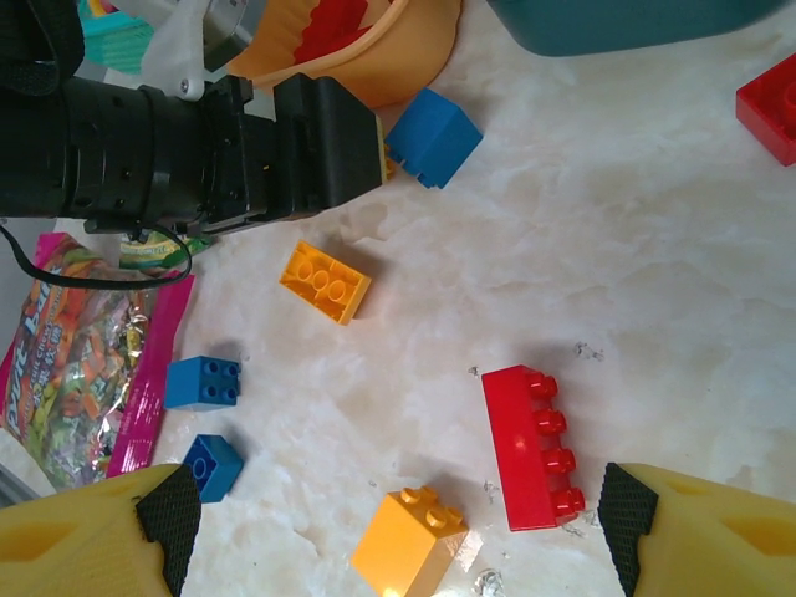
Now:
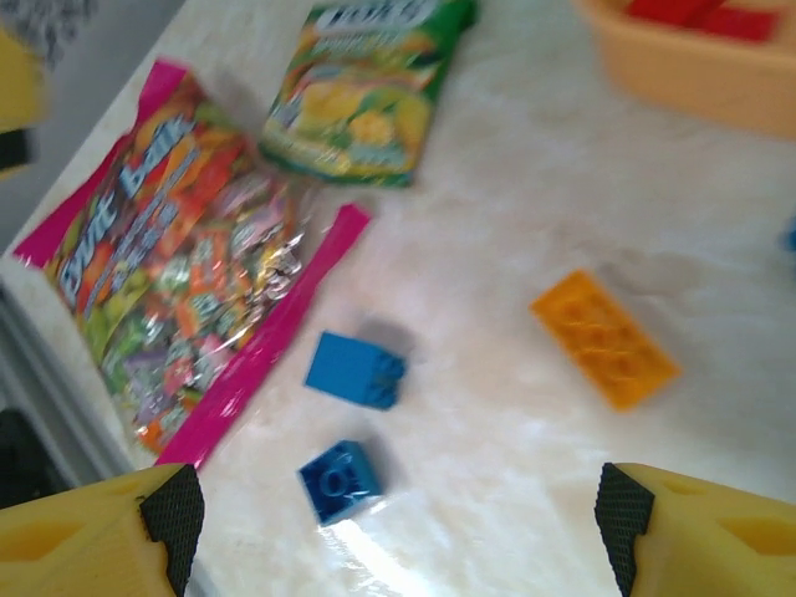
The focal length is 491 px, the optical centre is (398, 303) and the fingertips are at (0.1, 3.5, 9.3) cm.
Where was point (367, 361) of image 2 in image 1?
[196, 370]
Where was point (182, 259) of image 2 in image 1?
[74, 361]
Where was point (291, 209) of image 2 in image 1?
[138, 295]
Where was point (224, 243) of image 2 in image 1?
[99, 337]
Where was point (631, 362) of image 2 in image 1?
[337, 288]
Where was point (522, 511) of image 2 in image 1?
[326, 428]
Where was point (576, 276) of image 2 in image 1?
[299, 247]
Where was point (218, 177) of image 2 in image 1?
[80, 293]
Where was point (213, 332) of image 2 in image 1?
[108, 404]
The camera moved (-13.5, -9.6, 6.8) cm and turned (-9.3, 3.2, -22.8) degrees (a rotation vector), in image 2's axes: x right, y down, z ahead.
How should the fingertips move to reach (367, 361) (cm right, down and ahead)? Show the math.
Same point in image 1: (196, 370)
Lens distortion: small
With the camera's turn undone = (196, 370) rotated by (9.3, -3.2, 22.8) degrees = (168, 201)
Disparity in x = 168 − 367 = -199 px
Pixels from centre = 168 − 398 = -230 px
Depth = (focal length × move right − pixels from centre × move ahead) ÷ disparity = (491 × (-13.5) − (-230) × 6.8) ÷ (-199) = (-6628.5 − (-1564)) ÷ (-199) = -5064.5 ÷ (-199) = 25.4 cm
Right of the camera = (x − centre x) × depth ÷ focal length = (367 − 398) × 25.4 ÷ 491 = -1.6 cm
Down from the camera = (y − centre y) × depth ÷ focal length = (361 − 303) × 25.4 ÷ 491 = 3.0 cm
From the fingertips = (right, down, depth) − fingertips = (-1.6, 3.0, 25.4) − (0.1, 3.5, 9.3) = (-1.7, -0.5, 16.1) cm
Would the fingertips close on that exact spot? no
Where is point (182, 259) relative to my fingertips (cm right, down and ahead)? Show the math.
Same point in image 1: (74, 361)
Lens distortion: small
With the camera's turn undone = (74, 361) rotated by (9.3, -3.2, 22.8) degrees = (47, 141)
Disparity in x = 47 − 182 = -135 px
Pixels from centre = 47 − 398 = -351 px
Depth = (focal length × move right − pixels from centre × move ahead) ÷ disparity = (491 × (-13.5) − (-351) × 6.8) ÷ (-135) = (-6628.5 − (-2386.8)) ÷ (-135) = -4241.7 ÷ (-135) = 31.4 cm
Right of the camera = (x − centre x) × depth ÷ focal length = (182 − 398) × 31.4 ÷ 491 = -13.8 cm
Down from the camera = (y − centre y) × depth ÷ focal length = (259 − 303) × 31.4 ÷ 491 = -2.8 cm
From the fingertips = (right, down, depth) − fingertips = (-13.8, -2.8, 31.4) − (0.1, 3.5, 9.3) = (-13.9, -6.3, 22.1) cm
Would the fingertips close on that exact spot? no
